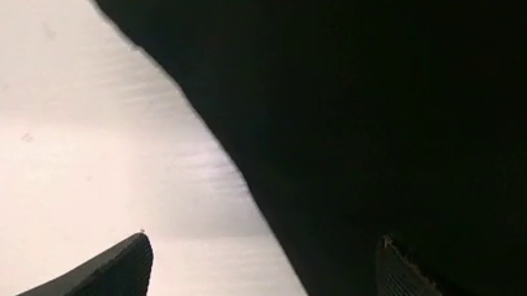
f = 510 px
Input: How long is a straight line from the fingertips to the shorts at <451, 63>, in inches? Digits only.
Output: 3.2
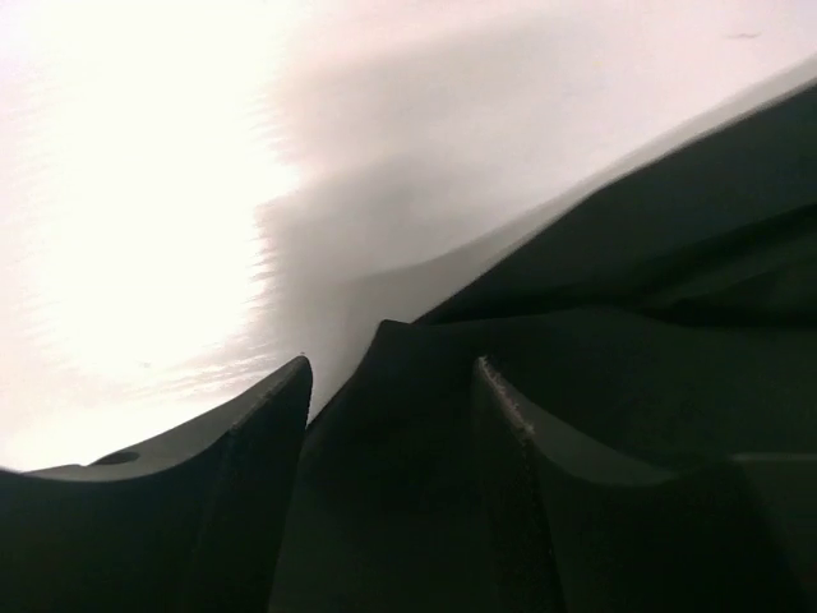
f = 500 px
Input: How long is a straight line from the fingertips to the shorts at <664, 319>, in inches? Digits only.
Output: 3.9
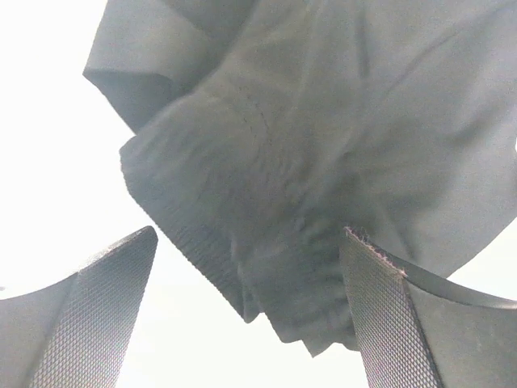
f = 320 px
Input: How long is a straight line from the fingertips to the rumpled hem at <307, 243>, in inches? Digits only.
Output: 1.2
